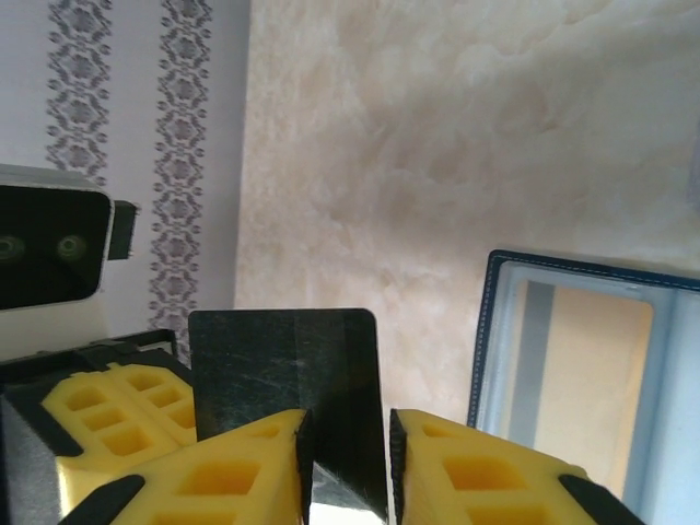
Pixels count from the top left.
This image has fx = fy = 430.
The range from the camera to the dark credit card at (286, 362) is 99 millimeters.
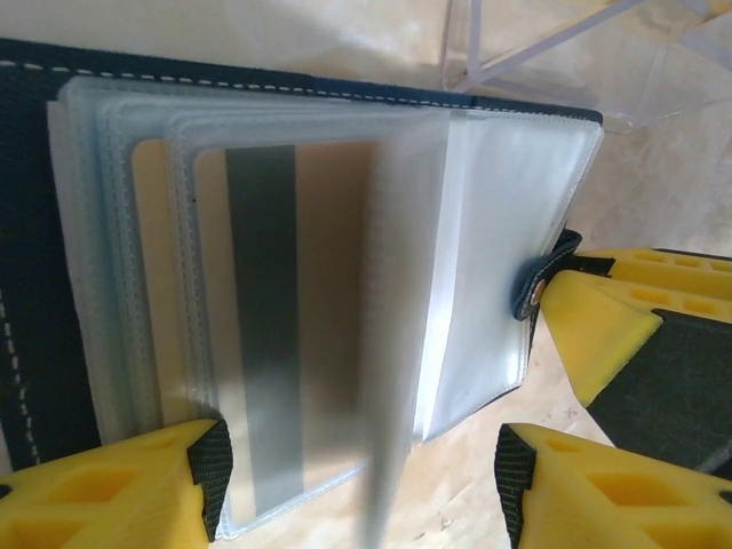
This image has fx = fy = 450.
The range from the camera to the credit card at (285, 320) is 94 millimeters.
